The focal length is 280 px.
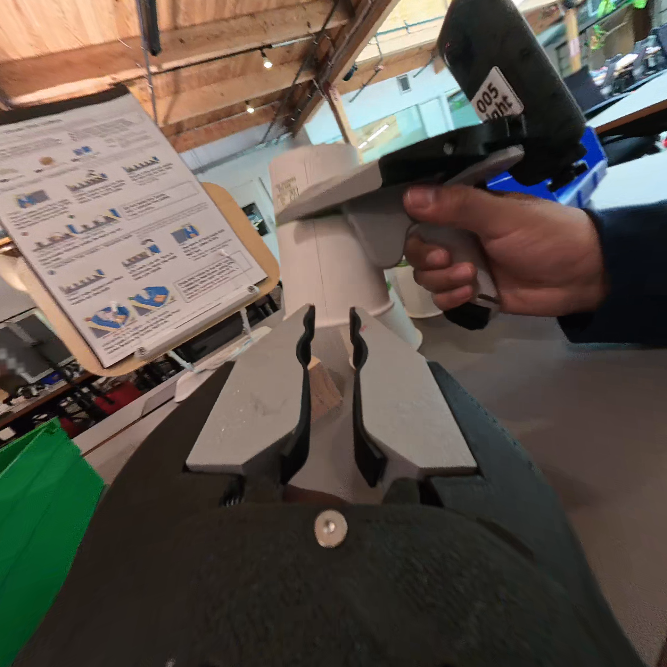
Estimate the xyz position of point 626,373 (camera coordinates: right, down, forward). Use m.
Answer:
(0.180, 0.025, 0.172)

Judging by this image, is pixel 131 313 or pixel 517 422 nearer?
pixel 517 422

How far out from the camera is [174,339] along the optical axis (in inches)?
17.13

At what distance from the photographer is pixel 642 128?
119.1cm

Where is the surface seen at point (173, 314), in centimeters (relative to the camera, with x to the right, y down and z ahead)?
(-25.8, -3.1, 45.1)

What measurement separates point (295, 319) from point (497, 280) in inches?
5.89

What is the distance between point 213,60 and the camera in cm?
402.5

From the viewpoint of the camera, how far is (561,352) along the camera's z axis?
0.209m

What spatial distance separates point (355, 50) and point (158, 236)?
600.5 centimetres

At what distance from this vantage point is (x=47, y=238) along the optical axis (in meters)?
0.421

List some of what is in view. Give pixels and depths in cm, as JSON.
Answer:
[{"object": "printed sheet", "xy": [119, 223], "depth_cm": 45.5}, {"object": "blue bin", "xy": [577, 173], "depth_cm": 18.5}, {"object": "green bin", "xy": [40, 505], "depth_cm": 24.6}, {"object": "grey table", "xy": [541, 415], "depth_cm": 17.4}, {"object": "wooden cube", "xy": [325, 393], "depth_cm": 27.2}]

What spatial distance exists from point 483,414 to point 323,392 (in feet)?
0.668

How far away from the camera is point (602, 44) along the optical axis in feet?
14.964

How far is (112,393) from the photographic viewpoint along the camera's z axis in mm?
3428

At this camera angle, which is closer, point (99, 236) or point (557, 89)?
point (557, 89)

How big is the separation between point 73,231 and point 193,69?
208.47 inches

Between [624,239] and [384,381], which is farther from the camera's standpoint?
[624,239]

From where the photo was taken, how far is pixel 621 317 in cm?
16.9
